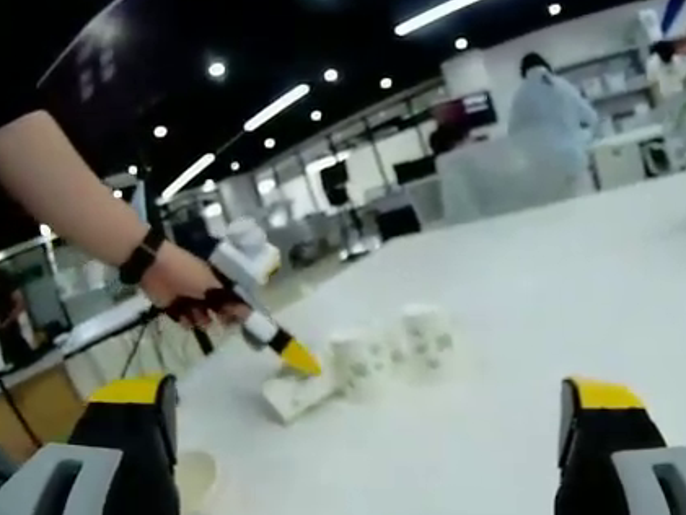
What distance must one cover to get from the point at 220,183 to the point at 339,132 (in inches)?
83.92

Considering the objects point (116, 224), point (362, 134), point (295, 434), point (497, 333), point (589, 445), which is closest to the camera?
point (589, 445)

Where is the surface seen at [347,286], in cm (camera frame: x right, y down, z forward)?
(1.3, 7.4, 89.7)

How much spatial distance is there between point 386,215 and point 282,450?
175.17 inches

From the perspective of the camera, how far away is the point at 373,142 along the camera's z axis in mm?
5354

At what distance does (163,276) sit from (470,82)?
5197 millimetres

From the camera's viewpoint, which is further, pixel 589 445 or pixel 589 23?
pixel 589 23

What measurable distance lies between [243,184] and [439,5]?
12.819ft

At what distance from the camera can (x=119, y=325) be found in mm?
571

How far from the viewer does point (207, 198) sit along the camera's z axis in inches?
204.60

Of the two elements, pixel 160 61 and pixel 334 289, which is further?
pixel 334 289

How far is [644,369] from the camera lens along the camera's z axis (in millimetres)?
206

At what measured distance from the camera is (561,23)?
326.8cm

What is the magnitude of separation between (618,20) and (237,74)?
5.178 metres

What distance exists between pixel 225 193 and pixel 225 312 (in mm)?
5322

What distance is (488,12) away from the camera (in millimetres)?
3427

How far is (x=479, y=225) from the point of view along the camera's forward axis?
3.352 feet

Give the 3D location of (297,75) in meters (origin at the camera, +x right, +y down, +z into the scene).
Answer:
(-0.627, -2.350, 4.041)

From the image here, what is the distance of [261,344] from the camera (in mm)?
347

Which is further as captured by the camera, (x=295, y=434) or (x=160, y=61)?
(x=160, y=61)

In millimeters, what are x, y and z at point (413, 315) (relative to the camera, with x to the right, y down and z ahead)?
(72, 61, 352)

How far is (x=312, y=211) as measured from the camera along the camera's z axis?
5493mm

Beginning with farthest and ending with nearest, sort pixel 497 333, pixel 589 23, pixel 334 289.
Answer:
pixel 589 23 > pixel 334 289 > pixel 497 333
